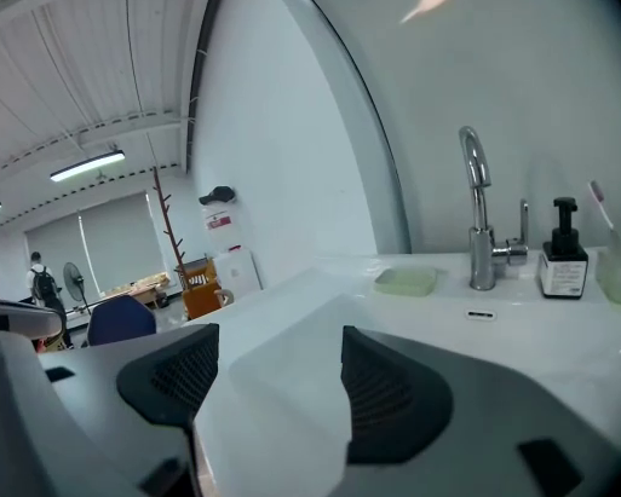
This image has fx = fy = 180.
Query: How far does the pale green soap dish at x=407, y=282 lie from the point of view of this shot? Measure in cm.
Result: It's about 39.5cm away.
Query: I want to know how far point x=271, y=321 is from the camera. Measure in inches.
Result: 16.1in.
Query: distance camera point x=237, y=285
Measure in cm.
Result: 132.8cm, roughly.
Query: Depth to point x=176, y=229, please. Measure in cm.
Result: Somewhere near 335.5cm.
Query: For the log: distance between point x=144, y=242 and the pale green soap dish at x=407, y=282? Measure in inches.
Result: Straight line: 182.1in.
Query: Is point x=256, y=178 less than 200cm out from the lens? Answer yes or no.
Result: Yes.
